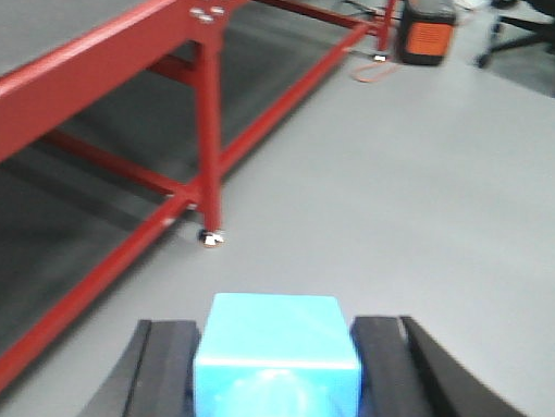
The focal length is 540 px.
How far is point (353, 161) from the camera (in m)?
1.912
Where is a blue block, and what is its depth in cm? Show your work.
Position in the image: (276, 365)
Endpoints: (194, 390), (359, 393)
Span in the image = √((359 − 194)² + (393 − 390)²) = 165 px
True span ≈ 3.0 cm
Depth = focal length × true span / span in the image = 540 × 3.0 / 165 = 9.8 cm
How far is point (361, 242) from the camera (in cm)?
161.6
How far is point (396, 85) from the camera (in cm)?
227.0
